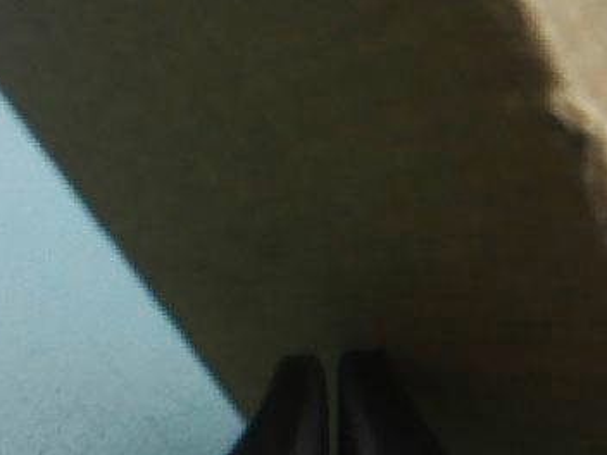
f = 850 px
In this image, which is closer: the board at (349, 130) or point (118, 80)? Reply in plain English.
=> I'd say the board at (349, 130).
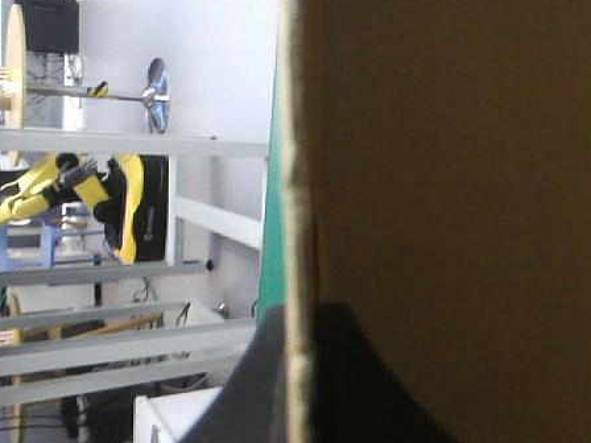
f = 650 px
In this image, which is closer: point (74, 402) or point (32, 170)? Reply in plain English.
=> I'd say point (74, 402).
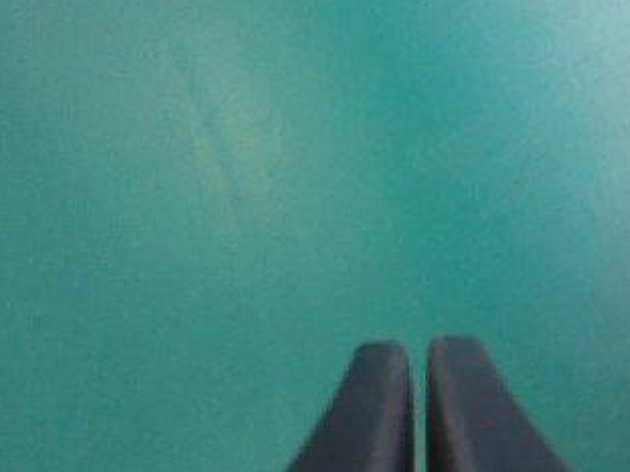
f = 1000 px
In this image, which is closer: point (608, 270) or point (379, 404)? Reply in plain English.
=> I'd say point (379, 404).
